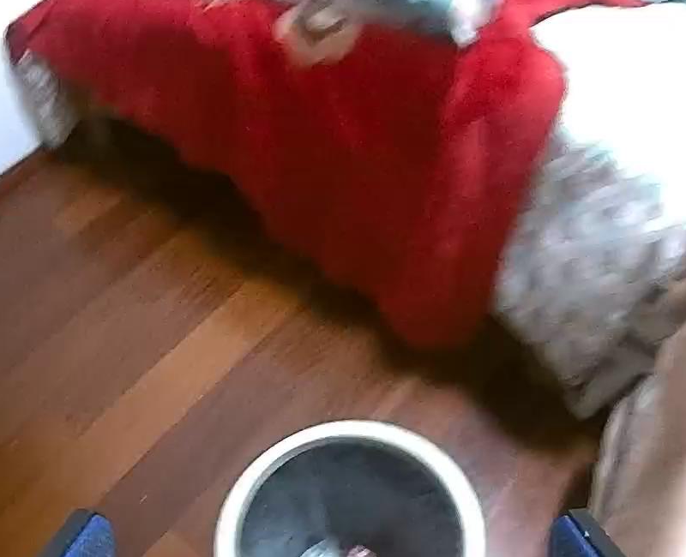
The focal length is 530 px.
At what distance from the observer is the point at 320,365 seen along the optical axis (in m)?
0.88

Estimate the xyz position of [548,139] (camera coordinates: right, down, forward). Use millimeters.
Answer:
(234, -166, 559)

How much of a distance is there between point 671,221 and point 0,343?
116.3cm

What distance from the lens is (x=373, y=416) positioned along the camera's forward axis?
31.85 inches

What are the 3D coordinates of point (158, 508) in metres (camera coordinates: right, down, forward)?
(-0.278, 0.337, 0.696)

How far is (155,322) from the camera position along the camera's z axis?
947mm

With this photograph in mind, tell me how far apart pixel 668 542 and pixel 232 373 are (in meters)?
0.72

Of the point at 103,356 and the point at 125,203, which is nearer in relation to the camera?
the point at 103,356

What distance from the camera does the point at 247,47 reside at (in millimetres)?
753

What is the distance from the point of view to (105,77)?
1.03 m

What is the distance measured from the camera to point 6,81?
1154 millimetres

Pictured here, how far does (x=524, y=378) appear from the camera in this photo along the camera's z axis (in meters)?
0.85

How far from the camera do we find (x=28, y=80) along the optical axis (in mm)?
1157

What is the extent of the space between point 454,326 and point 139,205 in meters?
0.82

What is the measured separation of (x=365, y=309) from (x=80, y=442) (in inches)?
22.00

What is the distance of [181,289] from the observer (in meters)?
1.00

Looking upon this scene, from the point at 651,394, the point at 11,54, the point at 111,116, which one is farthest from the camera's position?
the point at 111,116

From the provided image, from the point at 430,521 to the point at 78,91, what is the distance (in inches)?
54.79

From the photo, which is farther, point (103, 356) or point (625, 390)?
point (103, 356)

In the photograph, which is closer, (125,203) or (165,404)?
(165,404)

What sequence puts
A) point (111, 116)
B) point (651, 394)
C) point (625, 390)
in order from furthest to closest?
point (111, 116) → point (625, 390) → point (651, 394)

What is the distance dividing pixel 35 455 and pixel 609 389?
3.069ft

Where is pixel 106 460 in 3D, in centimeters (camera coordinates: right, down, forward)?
(-38.3, 28.4, 74.9)
